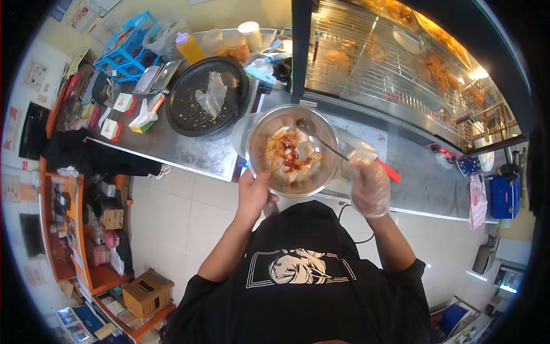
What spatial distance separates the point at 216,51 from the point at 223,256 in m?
0.772

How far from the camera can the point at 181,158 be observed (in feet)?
2.174

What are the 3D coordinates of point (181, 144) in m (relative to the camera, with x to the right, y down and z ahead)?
(-0.387, -0.113, 0.687)

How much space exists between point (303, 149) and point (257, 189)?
169mm

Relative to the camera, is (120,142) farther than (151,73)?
Yes

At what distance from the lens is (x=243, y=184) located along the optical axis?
0.372 meters

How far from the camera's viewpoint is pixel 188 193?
149.7 cm

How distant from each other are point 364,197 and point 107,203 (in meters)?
2.207

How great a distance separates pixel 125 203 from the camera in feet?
4.742

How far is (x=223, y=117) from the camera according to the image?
0.615 m

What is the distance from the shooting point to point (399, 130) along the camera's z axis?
0.598 metres

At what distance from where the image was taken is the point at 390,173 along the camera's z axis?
1.780 feet

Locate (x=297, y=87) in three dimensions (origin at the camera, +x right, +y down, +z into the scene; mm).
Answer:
(82, -255, 501)

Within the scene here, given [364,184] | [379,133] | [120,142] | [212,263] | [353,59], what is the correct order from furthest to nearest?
[120,142] > [379,133] > [353,59] > [212,263] > [364,184]

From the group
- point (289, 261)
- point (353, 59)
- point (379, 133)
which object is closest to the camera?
point (289, 261)

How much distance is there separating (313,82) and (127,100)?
975 mm

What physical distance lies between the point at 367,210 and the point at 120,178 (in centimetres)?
216.4

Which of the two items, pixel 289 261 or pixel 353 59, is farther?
pixel 353 59

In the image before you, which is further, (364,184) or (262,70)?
(262,70)

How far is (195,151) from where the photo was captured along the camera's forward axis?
67.9cm

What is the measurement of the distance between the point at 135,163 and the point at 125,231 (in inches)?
33.08

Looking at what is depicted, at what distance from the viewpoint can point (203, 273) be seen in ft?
1.117

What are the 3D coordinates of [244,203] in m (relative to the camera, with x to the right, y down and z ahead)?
(-0.055, 0.068, 0.361)
